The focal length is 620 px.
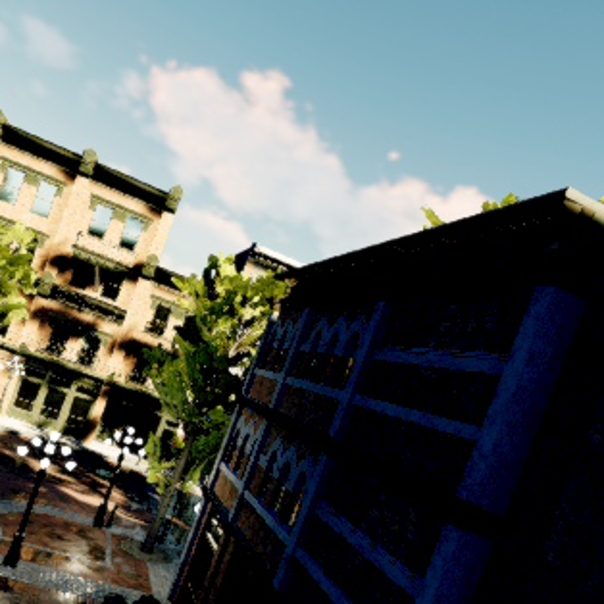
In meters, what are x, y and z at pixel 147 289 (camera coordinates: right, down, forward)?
(-9.02, -0.55, 35.16)

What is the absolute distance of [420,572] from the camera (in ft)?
23.3

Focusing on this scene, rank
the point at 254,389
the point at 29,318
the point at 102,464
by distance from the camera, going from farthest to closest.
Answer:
the point at 29,318, the point at 102,464, the point at 254,389

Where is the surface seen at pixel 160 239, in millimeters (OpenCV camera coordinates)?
(-8241, -3364, 35552)

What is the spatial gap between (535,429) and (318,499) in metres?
4.49

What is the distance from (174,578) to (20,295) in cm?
2230

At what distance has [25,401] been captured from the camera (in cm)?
3288

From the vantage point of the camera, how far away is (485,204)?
27.5m

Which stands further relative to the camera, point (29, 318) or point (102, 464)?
point (29, 318)

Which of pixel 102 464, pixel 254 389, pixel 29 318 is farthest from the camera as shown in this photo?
pixel 29 318

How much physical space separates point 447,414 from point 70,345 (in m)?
30.0

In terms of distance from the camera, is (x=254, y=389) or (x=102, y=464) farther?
(x=102, y=464)

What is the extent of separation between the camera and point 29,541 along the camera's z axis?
1643cm

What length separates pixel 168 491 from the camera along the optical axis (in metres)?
19.5

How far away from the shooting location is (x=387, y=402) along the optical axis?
937 centimetres

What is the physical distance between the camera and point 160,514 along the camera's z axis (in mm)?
19413

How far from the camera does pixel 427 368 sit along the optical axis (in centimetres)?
891

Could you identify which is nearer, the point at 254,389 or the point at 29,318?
the point at 254,389

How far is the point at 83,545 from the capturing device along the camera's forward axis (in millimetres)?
17728

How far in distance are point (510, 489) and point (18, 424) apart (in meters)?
31.1

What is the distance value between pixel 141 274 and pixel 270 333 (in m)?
19.6

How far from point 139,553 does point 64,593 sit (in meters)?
5.00

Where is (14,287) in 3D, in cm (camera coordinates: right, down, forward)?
(-1457, -64, 3011)
